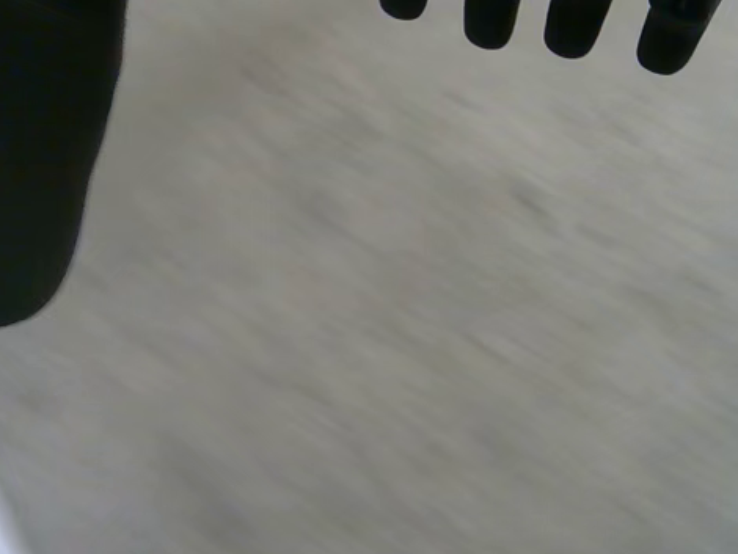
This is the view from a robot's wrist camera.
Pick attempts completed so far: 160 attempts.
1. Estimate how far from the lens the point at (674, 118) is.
approx. 0.611 m
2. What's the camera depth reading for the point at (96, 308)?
approx. 0.591 m
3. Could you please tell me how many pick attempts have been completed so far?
So far, 160 pick attempts have been completed.
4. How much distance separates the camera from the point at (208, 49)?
approx. 0.640 m
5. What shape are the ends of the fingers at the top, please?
Rounded, blunt tips
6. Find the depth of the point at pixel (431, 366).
approx. 0.571 m
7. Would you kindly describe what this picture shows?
A blurry, mottled pale grey surface fills the view, with dark gripper parts reaching in from the top and left edges.
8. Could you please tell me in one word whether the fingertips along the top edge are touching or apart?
Apart
